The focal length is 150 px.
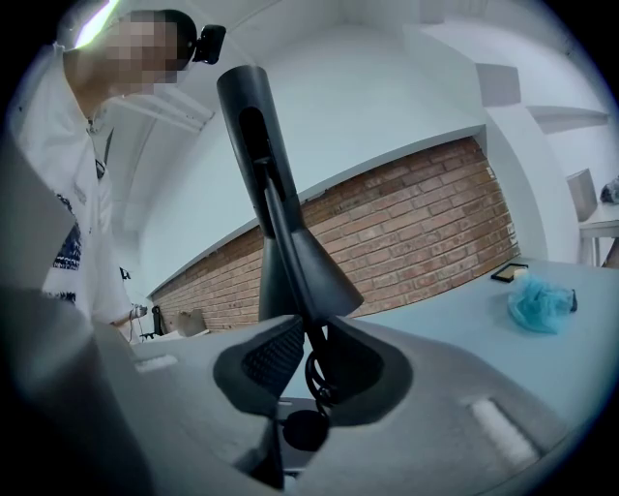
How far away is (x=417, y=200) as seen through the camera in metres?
0.580

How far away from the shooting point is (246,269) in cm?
96.6

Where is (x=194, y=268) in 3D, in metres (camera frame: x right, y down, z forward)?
(-1.205, 0.244, 1.263)

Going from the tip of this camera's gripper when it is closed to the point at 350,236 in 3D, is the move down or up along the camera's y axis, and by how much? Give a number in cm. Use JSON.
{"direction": "up", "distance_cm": 9.4}

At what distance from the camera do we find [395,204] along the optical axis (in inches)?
24.47

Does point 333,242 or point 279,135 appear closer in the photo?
point 279,135

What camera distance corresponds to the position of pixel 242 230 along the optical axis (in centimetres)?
85.5

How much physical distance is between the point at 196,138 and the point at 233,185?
3.630ft

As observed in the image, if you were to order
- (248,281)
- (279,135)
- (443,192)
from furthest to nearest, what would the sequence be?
1. (248,281)
2. (443,192)
3. (279,135)

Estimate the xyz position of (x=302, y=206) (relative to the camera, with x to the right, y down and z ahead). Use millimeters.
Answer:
(-53, -214, 798)

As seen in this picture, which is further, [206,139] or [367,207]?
[206,139]

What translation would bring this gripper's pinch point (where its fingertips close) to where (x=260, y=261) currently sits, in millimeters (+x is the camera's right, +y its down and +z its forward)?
(-324, 50, 808)

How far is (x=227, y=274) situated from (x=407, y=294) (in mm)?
1203

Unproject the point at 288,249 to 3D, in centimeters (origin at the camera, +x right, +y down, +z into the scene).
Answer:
(-1.8, 0.3, 11.1)

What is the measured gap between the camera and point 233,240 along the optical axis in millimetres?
1012

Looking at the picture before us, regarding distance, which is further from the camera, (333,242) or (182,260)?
(182,260)

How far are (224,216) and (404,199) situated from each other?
1042 millimetres

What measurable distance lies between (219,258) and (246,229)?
47.5cm

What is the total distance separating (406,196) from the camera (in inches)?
23.58

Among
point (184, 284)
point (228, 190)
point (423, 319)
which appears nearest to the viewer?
point (423, 319)

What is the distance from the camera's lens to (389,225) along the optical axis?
2.083ft

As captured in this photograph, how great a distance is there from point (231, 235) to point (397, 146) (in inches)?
40.23

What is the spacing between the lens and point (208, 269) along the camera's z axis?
1.156 m

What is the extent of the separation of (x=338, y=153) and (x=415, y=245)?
0.545m

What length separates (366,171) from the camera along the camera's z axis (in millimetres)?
662

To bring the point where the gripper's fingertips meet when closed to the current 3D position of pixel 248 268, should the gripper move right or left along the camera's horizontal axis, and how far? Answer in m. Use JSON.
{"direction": "left", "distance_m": 0.435}

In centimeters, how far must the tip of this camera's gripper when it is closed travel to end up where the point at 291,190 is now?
10.6
